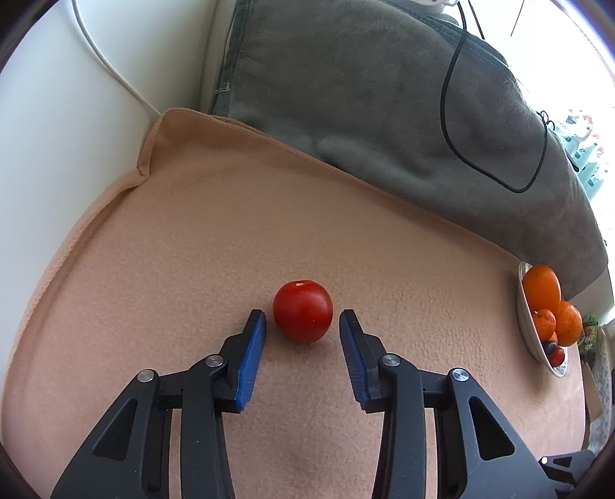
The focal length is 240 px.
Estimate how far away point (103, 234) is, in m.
0.116
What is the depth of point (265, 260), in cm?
14.6
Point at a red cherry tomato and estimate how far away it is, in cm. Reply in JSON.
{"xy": [302, 304], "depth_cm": 10.7}
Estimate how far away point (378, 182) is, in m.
0.213
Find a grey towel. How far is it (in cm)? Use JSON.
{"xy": [342, 80], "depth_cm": 16.1}
